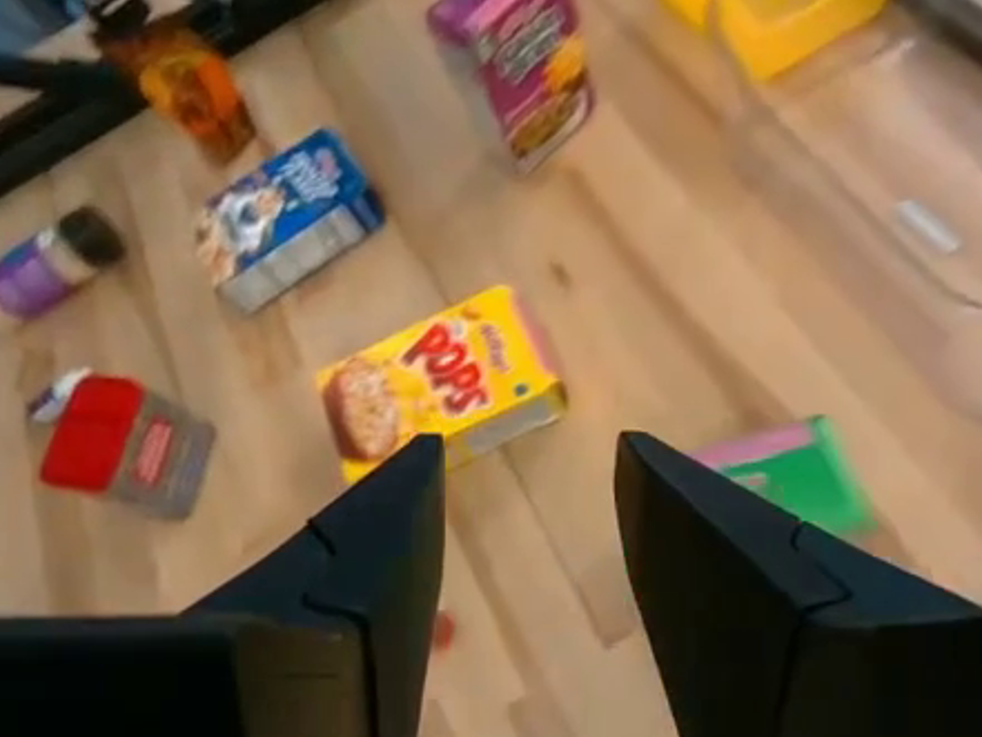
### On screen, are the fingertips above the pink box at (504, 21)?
no

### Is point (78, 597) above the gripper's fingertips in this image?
no

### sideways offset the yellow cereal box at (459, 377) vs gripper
left by 21 mm

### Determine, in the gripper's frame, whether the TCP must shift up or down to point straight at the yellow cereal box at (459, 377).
down

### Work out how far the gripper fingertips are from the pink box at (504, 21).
349 mm

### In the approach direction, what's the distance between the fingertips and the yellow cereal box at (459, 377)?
268 mm

